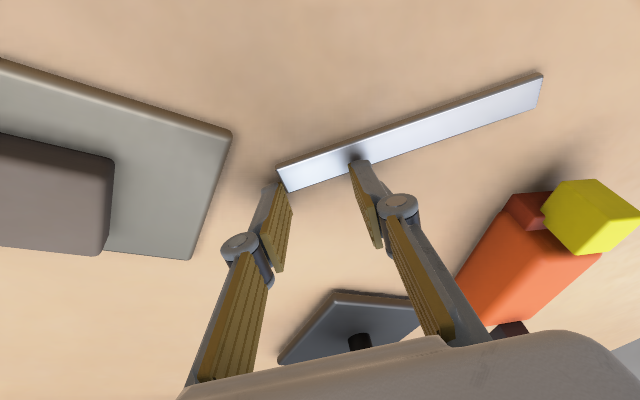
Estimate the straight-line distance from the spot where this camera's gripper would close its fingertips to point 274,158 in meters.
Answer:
0.038

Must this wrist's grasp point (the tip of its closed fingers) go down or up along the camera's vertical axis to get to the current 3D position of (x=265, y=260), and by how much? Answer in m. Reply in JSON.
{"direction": "down", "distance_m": 0.026}

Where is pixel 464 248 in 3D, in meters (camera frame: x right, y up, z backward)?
(0.137, -0.046, -0.284)

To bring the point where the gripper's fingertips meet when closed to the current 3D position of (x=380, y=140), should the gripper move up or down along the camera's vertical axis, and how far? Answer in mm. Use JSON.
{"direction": "up", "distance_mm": 36}

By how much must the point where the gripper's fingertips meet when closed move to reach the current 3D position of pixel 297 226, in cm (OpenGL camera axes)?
(-1.7, -1.8, -4.8)

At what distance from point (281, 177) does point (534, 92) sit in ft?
0.504

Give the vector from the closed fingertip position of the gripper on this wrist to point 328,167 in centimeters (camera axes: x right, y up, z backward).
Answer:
(0.5, 2.1, -0.9)

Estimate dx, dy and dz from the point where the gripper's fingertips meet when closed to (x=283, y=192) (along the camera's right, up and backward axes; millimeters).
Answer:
(-22, 6, -10)

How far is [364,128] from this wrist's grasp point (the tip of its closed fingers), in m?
0.050

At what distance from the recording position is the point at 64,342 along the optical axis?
267 millimetres

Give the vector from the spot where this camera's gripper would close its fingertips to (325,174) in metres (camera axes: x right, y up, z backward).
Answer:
(0.003, 0.017, -0.012)

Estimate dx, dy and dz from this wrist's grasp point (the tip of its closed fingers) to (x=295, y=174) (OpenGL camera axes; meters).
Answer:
(-0.015, 0.017, -0.008)

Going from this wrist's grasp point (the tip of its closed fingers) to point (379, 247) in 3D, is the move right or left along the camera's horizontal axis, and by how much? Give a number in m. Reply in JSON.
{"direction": "right", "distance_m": 0.028}

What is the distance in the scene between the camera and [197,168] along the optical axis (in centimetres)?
16.4

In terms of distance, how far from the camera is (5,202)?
13.4cm

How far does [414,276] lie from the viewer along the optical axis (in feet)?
0.291

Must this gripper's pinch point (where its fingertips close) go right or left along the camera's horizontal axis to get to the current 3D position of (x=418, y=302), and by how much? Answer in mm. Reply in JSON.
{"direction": "right", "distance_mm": 29}

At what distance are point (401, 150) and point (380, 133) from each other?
0.79 inches

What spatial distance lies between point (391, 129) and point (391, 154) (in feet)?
0.057

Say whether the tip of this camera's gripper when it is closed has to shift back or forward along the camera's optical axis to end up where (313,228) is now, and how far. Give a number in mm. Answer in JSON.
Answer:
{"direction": "forward", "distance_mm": 53}
